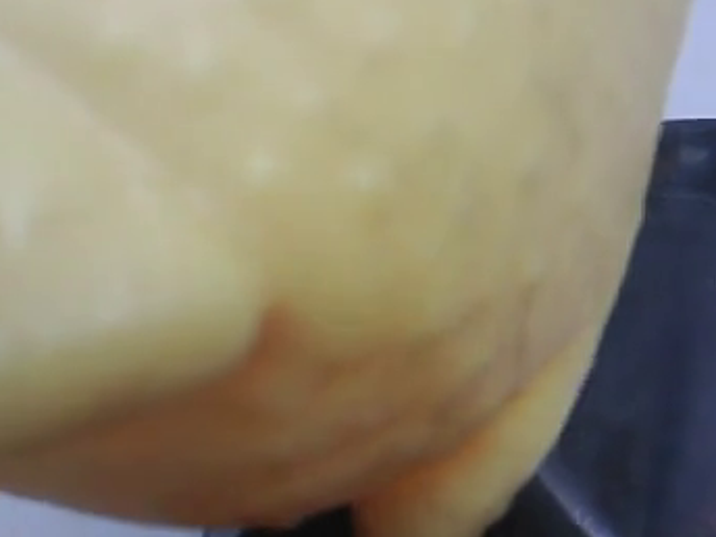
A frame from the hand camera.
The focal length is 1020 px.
<question>Tell me the distance from the viewpoint to the spot at (298,454). [centimeters]</question>
<answer>about 7.4 cm</answer>
<question>hey which is further back, the spot at (415,498) or the spot at (604,396)</question>
<answer>the spot at (604,396)</answer>
<question>The spot at (642,300): how much farther than the spot at (273,481), in centimeters?</question>
<answer>about 23.5 cm</answer>
<question>Compare the depth of the spot at (513,527) and the spot at (700,475). Which is farther?</question>
<answer>the spot at (700,475)</answer>
<question>Please estimate how far the spot at (273,481) lies from the spot at (513,527). [centimeters]</question>
<answer>about 2.8 cm</answer>
<question>what is distance between the spot at (604,396) and the spot at (642,300)
[centimeters]</question>
<answer>about 3.2 cm</answer>
<question>The spot at (415,498) is how far from the spot at (700,475), in centimeters?</question>
<answer>about 21.2 cm</answer>
